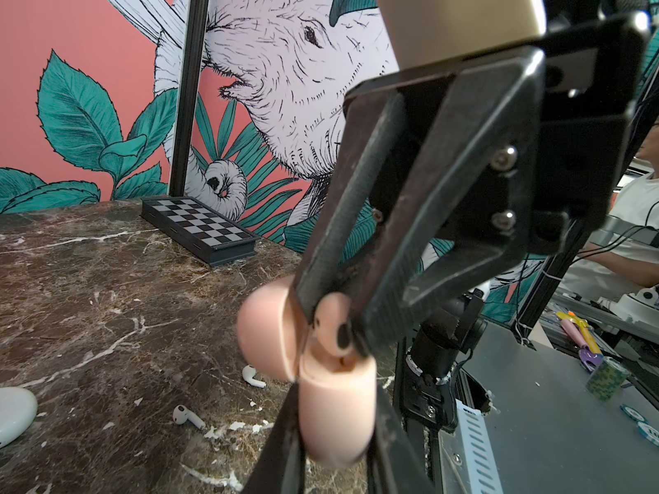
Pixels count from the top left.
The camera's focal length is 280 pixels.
At what distance from the camera does the glossy pink egg-shaped charging case at (x=339, y=419) appear? -> 67 mm.
How much distance separates the camera from point (x=326, y=147)? -> The camera is 716 mm from point (x=326, y=147).
Estimate how far from the lens point (x=179, y=348) is. -> Close to 357 mm.
Let me know the depth of point (x=600, y=120). -> Point (x=600, y=120) sits about 77 mm away.
What is the Euclidean distance between point (x=107, y=56) and the glossy pink egg-shaped charging case at (x=339, y=419)? -> roughly 815 mm
How far is point (x=179, y=348) from point (x=639, y=249)? -> Roughly 1382 mm in a straight line.
distance camera point (x=639, y=249) -> Roughly 931 mm.
